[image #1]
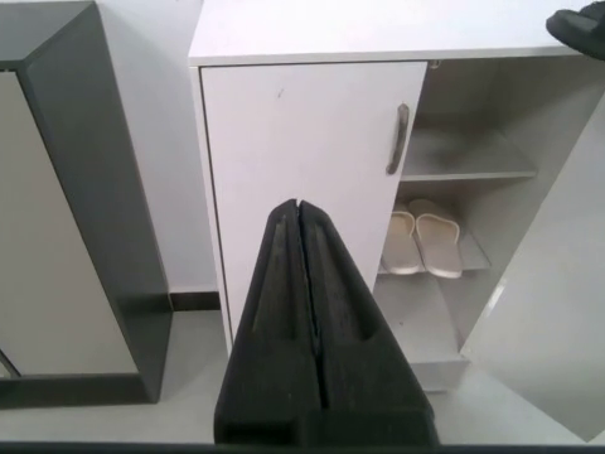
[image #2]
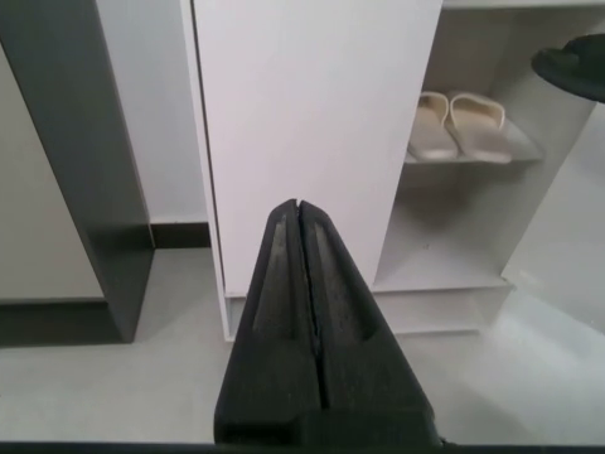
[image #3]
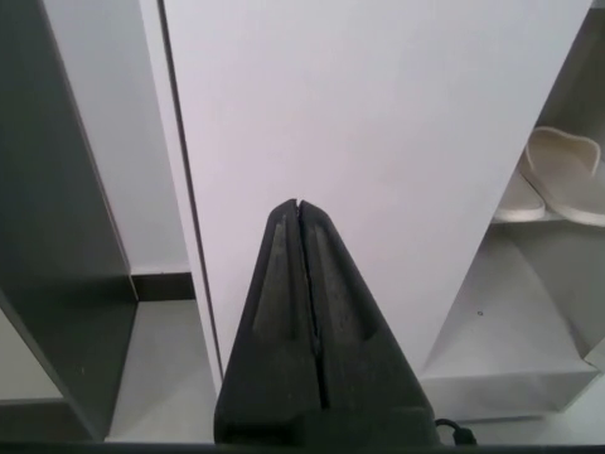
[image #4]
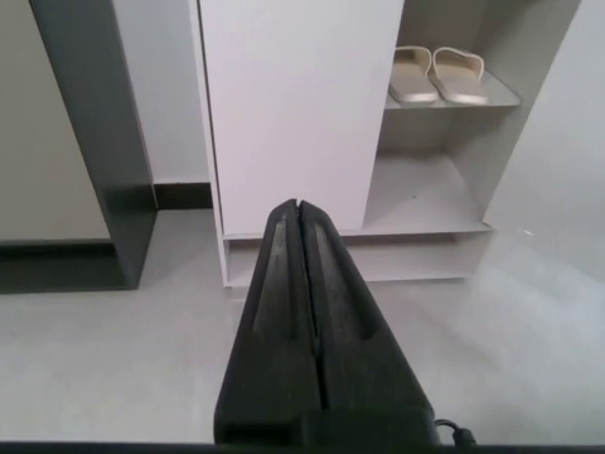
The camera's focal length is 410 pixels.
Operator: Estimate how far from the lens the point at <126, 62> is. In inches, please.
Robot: 29.2
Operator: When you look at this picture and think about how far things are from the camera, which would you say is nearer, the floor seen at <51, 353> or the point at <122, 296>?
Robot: floor seen at <51, 353>
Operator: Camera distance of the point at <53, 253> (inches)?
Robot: 30.8
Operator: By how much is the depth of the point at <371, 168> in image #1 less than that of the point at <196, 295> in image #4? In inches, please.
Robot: 8.2
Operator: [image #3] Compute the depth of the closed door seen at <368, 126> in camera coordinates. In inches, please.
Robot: 10.7
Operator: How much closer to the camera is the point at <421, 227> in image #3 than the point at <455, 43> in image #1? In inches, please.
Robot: 6.2
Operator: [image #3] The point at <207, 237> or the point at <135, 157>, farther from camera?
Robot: point at <135, 157>
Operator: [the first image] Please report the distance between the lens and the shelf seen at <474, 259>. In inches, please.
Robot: 30.0
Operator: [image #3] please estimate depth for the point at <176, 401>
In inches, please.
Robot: 23.7
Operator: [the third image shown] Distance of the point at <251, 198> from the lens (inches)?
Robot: 11.9
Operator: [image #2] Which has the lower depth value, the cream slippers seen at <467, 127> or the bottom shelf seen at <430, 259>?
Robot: cream slippers
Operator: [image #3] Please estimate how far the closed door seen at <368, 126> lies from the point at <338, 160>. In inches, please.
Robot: 1.2
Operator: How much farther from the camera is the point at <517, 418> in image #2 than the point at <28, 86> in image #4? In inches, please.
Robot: 7.0
